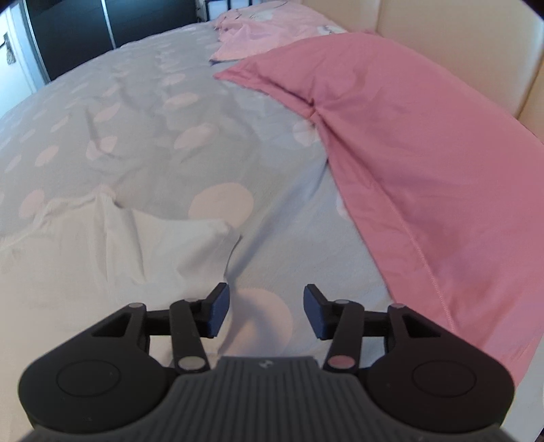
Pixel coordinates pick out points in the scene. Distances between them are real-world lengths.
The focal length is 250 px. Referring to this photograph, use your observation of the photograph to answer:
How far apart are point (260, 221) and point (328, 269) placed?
0.085 m

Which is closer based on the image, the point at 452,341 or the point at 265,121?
the point at 452,341

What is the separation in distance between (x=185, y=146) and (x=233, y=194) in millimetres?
130

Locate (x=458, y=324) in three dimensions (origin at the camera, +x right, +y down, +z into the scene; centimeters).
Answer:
(17.7, 8.9, 17.9)

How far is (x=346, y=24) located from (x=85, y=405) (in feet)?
3.139

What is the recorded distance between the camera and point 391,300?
21.4 centimetres

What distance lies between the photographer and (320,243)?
0.826 feet

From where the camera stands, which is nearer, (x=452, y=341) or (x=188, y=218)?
(x=452, y=341)

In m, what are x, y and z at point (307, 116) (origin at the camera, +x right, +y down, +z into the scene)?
(0.060, -0.179, 0.374)

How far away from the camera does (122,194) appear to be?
0.295 metres

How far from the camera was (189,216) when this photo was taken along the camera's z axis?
10.81 inches

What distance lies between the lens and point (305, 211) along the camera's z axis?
273mm

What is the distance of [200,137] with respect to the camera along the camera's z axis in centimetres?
35.6

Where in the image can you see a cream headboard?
[442,34]

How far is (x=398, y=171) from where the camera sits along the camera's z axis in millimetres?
248

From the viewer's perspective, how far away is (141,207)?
28.3 cm

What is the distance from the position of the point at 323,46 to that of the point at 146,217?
1.376ft

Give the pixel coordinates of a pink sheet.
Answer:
(425, 170)

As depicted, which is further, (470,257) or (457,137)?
(457,137)
